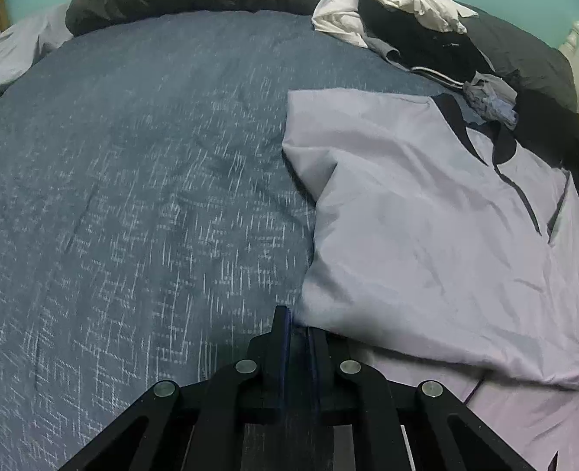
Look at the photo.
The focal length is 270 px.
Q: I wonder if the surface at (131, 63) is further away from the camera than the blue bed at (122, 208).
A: Yes
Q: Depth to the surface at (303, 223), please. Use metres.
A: 0.177
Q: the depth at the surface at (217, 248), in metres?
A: 0.159
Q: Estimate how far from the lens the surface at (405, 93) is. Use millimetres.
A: 332
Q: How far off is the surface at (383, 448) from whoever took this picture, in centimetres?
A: 4.1
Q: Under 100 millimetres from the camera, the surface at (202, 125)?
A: No
